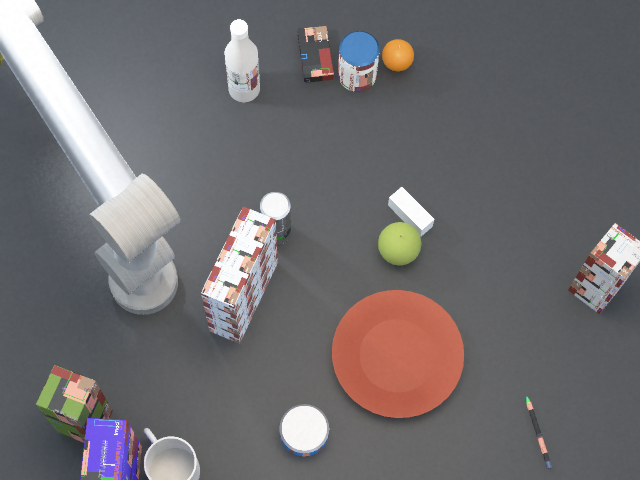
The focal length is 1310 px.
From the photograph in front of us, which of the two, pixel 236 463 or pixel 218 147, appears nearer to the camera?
pixel 236 463

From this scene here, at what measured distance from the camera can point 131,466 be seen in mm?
2136

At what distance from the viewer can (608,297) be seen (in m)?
2.266

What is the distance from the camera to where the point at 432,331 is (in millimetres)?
2326

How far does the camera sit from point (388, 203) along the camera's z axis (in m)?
2.408

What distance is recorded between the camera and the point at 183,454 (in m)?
2.246

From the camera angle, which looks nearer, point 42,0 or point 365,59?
point 365,59

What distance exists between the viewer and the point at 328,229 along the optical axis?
239.9 centimetres

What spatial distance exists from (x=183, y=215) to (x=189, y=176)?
0.257 ft

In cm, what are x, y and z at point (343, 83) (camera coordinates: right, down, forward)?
(4.5, -29.6, 248.7)

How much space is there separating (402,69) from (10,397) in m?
0.938

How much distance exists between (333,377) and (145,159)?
542 millimetres

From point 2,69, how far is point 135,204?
0.730m

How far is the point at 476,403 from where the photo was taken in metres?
2.289

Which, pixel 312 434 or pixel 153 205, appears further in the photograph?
pixel 312 434

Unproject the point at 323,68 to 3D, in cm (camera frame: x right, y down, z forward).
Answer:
(0.7, -32.5, 249.0)

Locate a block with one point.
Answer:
(410,211)

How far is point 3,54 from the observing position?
2118 millimetres
